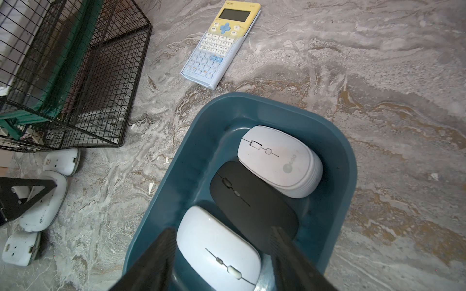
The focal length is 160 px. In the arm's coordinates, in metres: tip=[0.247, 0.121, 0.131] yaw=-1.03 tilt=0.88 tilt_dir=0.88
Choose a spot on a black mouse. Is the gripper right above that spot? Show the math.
Black mouse: at (250, 201)
Where the gripper would land: (256, 222)
Offset right in the picture ≈ -0.007 m
Offset up in the picture ≈ 0.020 m
Picture right, in the arm's axes = (cos(yaw), sin(yaw)) = (cos(-1.03), sin(-1.03)) = (0.515, -0.857)
Picture up, in the arm's axes = (-sin(yaw), cos(yaw)) = (0.857, 0.515)
Move = offset right * picture right + offset up * picture up = -0.007 * (0.515, -0.857) + 0.020 * (0.857, 0.515) = (0.014, 0.016) m
Target = tip + move = (0.247, 0.121) + (0.014, 0.016) = (0.261, 0.137) m
Distance to move = sqrt(0.014^2 + 0.016^2) = 0.021 m
Lined up (within 0.02 m)? 0.021 >= 0.02, so no
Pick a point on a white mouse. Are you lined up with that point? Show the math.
White mouse: at (220, 256)
Where the gripper would land: (256, 222)
Offset right in the picture ≈ -0.041 m
Offset up in the picture ≈ -0.033 m
Picture right, in the arm's axes = (cos(yaw), sin(yaw)) = (cos(-1.03), sin(-1.03)) = (0.515, -0.857)
Picture up, in the arm's axes = (-sin(yaw), cos(yaw)) = (0.857, 0.515)
Move = offset right * picture right + offset up * picture up = -0.041 * (0.515, -0.857) + (-0.033) * (0.857, 0.515) = (-0.049, 0.018) m
Target = tip + move = (0.247, 0.121) + (-0.049, 0.018) = (0.198, 0.139) m
Distance to move = sqrt((-0.049)^2 + 0.018^2) = 0.052 m
Lined up (within 0.02 m)? 0.052 >= 0.02, so no
